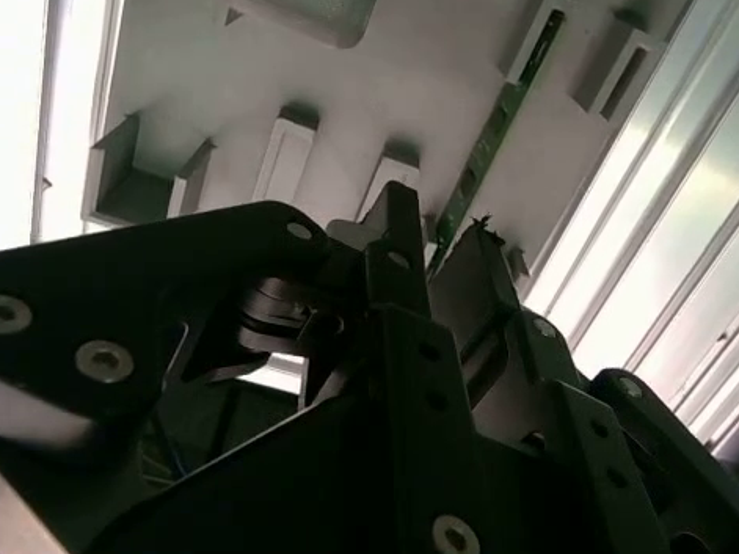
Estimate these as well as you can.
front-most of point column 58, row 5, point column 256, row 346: Point column 256, row 346.
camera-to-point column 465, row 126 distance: 27 cm.
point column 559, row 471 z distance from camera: 9 cm.
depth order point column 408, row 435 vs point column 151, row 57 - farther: Point column 151, row 57.
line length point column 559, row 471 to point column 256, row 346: 5 cm.
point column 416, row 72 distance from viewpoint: 26 cm.
